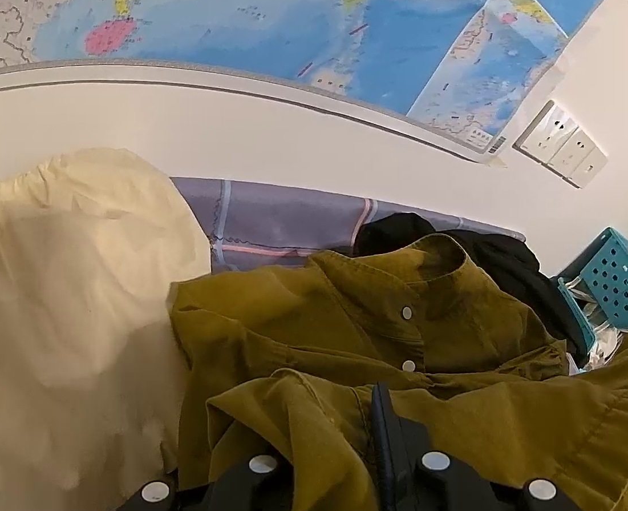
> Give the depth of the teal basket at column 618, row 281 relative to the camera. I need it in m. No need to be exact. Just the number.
0.65
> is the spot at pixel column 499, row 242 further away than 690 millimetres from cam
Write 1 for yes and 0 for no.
0
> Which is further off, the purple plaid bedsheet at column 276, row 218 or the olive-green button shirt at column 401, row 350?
purple plaid bedsheet
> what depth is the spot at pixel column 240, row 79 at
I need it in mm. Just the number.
243
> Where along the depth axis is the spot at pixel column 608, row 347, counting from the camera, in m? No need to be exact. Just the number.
0.74
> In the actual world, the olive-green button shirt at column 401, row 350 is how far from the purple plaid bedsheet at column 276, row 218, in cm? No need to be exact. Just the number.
18
